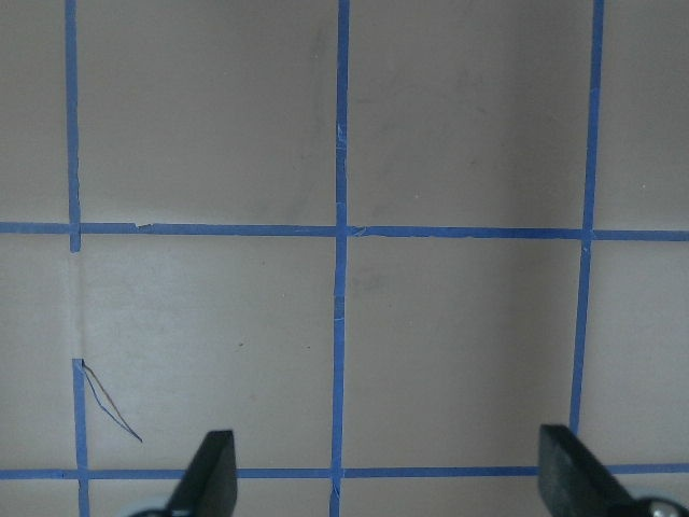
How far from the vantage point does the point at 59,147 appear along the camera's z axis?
1.485 feet

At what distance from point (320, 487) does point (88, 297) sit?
0.948ft

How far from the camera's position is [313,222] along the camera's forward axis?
47.1cm

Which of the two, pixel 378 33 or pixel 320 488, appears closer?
pixel 378 33

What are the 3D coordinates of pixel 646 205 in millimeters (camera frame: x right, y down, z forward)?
(291, -52, 485)

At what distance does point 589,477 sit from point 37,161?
1.631 feet

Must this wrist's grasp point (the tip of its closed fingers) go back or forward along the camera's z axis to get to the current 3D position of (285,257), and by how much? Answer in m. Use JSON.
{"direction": "forward", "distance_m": 0.313}

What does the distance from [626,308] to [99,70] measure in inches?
21.49

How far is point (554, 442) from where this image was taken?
0.134 meters

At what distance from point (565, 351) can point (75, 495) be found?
0.501 metres

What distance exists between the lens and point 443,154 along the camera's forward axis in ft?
1.545

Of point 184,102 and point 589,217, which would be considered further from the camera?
point 589,217

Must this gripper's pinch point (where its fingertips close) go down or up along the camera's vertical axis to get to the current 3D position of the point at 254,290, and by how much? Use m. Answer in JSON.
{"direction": "up", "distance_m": 0.028}

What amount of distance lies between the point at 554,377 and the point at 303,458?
0.263m

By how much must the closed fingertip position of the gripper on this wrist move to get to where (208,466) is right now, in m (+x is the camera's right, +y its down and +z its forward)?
(-0.046, -0.006, -0.037)

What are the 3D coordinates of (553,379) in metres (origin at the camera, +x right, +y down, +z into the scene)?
(0.206, 0.121, 0.499)

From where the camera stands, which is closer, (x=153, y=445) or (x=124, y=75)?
(x=124, y=75)

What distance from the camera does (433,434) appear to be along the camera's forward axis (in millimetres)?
498

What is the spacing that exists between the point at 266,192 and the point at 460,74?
8.27 inches

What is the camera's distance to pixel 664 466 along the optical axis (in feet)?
1.686

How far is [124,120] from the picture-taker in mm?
453

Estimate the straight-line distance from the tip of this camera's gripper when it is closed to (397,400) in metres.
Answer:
0.345

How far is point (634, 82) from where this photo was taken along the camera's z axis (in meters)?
0.473

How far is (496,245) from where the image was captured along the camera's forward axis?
0.482 metres

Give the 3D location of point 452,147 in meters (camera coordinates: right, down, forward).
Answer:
(0.099, -0.105, 0.471)
